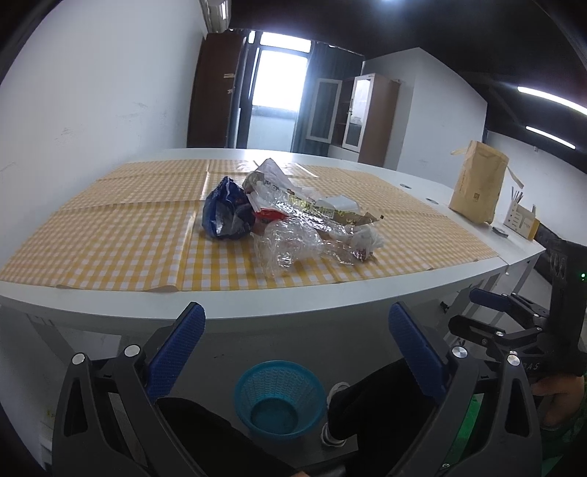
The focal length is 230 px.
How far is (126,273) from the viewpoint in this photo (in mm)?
218

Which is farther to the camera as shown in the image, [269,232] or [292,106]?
[292,106]

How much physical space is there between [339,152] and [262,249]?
3.067 metres

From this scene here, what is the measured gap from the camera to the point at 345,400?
540 millimetres

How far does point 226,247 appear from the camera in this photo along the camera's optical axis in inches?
12.16

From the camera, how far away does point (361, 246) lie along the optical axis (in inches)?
12.87

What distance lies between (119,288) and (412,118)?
2937 millimetres

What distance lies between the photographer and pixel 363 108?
238.4cm

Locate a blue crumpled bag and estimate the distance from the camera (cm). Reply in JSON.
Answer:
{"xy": [226, 213], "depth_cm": 33.7}

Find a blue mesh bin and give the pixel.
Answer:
[281, 400]

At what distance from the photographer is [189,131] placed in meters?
2.046

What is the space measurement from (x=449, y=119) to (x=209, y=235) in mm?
3376

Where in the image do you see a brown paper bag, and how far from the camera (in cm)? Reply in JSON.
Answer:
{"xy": [477, 184], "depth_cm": 66.5}

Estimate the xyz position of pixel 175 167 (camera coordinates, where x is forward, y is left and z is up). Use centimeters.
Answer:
(67.6, 41.8, 26.5)

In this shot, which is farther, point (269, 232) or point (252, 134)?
point (252, 134)

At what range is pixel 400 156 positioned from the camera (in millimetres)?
2357

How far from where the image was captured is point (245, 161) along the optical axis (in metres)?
0.868

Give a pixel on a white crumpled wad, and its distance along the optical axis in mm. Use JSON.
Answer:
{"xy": [367, 240], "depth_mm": 326}

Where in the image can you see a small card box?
[521,220]

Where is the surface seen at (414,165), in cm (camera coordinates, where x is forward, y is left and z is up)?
(245.0, -149.8, 98.9)

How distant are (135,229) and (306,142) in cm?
343.9

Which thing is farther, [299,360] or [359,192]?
[299,360]
